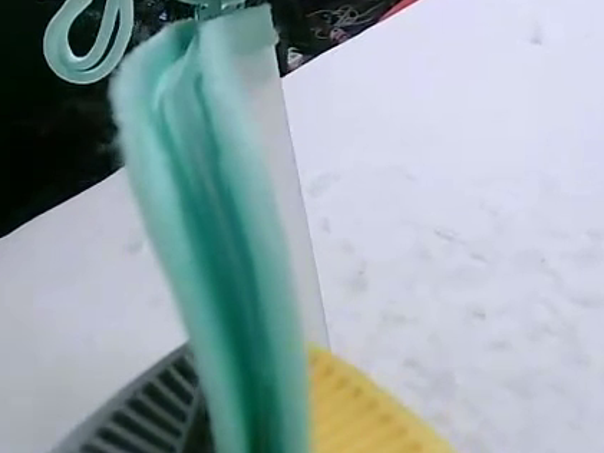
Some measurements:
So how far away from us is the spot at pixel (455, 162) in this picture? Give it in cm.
Close to 43.6 cm.
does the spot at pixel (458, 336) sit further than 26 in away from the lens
no
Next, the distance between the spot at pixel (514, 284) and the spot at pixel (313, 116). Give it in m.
About 0.237 m.
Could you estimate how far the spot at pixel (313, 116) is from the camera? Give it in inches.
It's roughly 20.6 in from the lens.
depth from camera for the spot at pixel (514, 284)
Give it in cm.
It's roughly 34.5 cm from the lens.
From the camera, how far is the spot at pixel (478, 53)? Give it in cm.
I'd estimate 53.7 cm.
